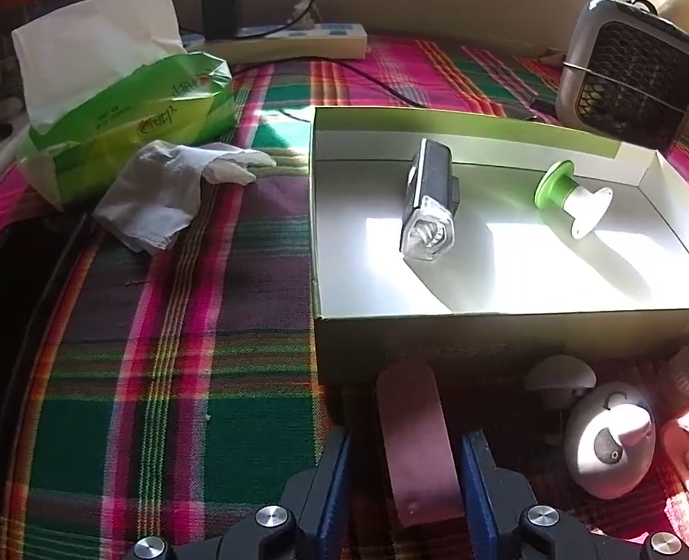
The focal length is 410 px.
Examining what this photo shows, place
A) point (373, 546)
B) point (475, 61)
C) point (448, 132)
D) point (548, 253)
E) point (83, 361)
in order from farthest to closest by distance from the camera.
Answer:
point (475, 61) → point (448, 132) → point (548, 253) → point (83, 361) → point (373, 546)

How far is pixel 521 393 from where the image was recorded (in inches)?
5.38

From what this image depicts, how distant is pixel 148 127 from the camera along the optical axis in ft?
0.694

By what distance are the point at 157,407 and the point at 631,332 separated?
177 mm

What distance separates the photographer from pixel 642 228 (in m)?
0.214

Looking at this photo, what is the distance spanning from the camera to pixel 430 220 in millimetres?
163

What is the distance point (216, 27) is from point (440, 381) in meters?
0.414

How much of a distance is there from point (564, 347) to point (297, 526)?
11.1 centimetres

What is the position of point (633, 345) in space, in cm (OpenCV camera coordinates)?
(11.7, 2.4, 13.6)

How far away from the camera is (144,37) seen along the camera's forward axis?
213 millimetres

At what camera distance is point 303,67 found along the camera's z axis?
1.178ft

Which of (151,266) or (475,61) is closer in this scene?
(151,266)

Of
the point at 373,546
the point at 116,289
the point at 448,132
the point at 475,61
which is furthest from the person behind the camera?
the point at 475,61

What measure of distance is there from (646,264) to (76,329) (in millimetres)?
292

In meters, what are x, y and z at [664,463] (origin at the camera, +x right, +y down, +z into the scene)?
(0.124, 0.069, 0.113)

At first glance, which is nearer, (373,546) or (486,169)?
(373,546)

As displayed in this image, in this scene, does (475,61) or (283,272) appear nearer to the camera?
(283,272)

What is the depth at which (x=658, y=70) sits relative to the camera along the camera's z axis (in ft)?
0.745

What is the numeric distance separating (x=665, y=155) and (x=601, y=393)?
28.5 cm

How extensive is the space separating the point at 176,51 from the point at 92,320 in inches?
7.48

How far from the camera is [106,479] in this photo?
112 millimetres

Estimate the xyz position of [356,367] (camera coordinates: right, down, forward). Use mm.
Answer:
(4, 28, 130)

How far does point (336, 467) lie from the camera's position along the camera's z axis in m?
0.094
